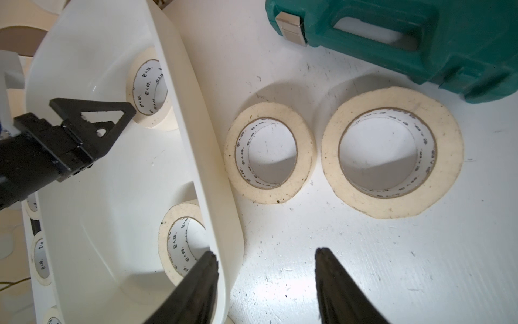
The roll at pixel (265, 114) measures 11.2 cm across.
Seen from the camera, the teal tool case at pixel (464, 56) lies at a depth of 14.1 cm.
From the lens, the roll at pixel (265, 114) is about 21.6 cm away.
